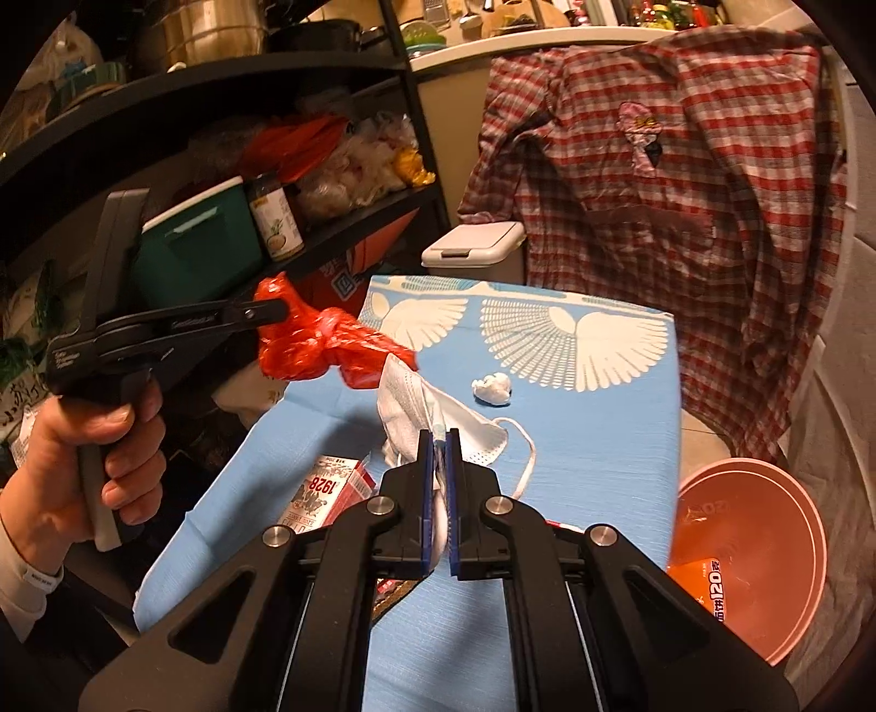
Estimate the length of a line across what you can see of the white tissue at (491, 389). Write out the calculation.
True span ≈ 4.3 cm
Edge pixels: (472, 389), (511, 389)
Span in pixels = 511 − 472 = 39 px
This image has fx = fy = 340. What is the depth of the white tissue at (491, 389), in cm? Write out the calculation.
Depth = focal length × true span ÷ span in pixels = 340 × 4.3 ÷ 39 = 37.5 cm
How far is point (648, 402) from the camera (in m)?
0.298
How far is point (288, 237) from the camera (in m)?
0.490
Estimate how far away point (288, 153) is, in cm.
47.5
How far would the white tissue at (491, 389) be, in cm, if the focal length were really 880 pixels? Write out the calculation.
Depth = focal length × true span ÷ span in pixels = 880 × 4.3 ÷ 39 = 97.0 cm
